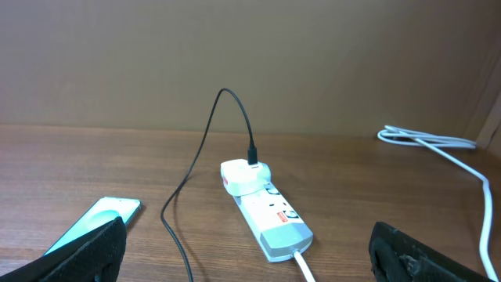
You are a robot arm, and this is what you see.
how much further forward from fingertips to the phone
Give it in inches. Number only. 8.6
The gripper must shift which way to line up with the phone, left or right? left
